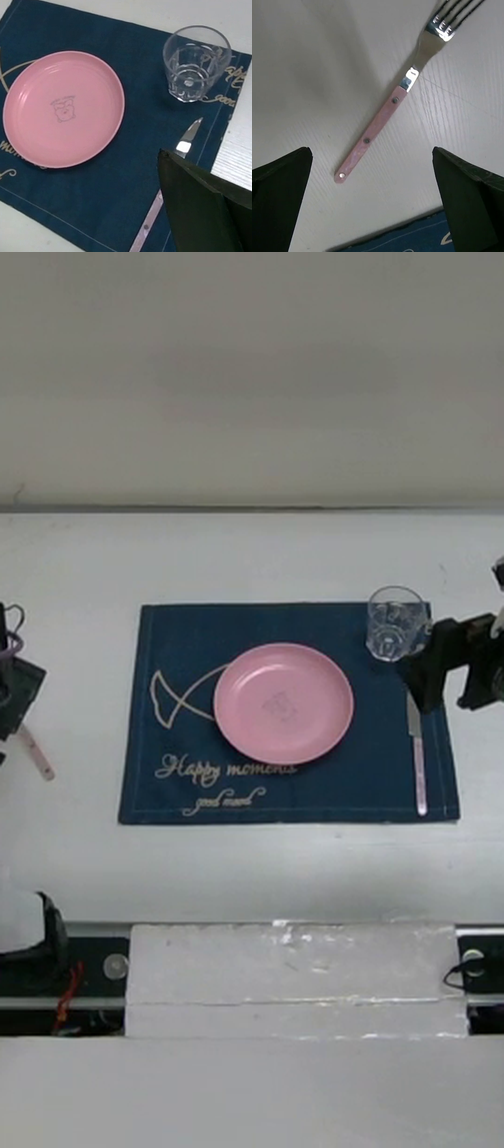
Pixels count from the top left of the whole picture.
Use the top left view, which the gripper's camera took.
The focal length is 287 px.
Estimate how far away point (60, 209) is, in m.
0.422
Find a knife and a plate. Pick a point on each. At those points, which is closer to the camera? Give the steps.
Knife: pixel (145, 229), depth ≈ 38.6 cm
Plate: pixel (64, 108), depth ≈ 47.4 cm
Comparison: 38.6 < 47.4
Answer: knife
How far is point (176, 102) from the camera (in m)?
0.437
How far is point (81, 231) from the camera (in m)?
0.404
